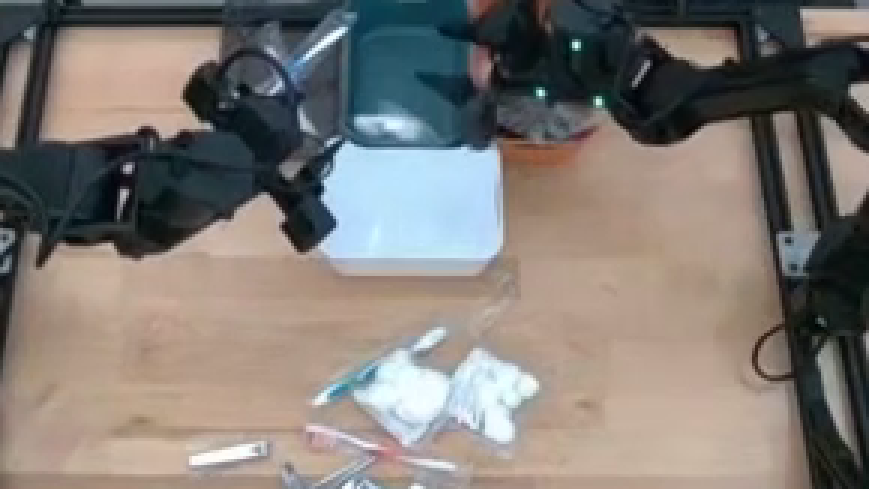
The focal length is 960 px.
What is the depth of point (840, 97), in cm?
71.8
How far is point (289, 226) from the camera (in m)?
0.82
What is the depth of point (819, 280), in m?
0.92
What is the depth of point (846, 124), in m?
0.73
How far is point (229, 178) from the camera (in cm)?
69.9
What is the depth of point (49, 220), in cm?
71.6
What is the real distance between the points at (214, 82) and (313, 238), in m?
0.16
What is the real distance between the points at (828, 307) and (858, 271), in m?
0.06
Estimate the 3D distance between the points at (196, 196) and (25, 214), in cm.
14.0
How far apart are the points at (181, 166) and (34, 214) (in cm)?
12.1
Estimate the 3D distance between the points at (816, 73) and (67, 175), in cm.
57.4
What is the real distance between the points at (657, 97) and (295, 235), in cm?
34.6
